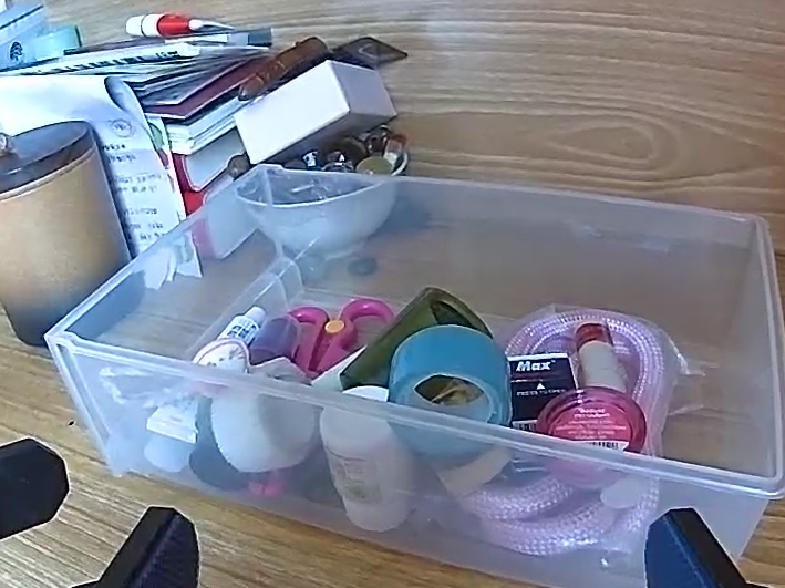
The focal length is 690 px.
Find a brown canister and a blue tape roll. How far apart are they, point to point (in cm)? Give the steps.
Brown canister: at (33, 210), depth: about 31.5 cm
Blue tape roll: at (445, 351), depth: about 20.5 cm
Offset across the image: about 22.2 cm
Depth offset = 31.5 - 20.5 = 11.0 cm
Distance = sqrt(offset across the image^2 + depth offset^2) = sqrt(22.2^2 + 11.0^2) = 24.8 cm
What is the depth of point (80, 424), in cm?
31.2
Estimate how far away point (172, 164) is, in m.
0.375
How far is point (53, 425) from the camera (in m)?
0.312
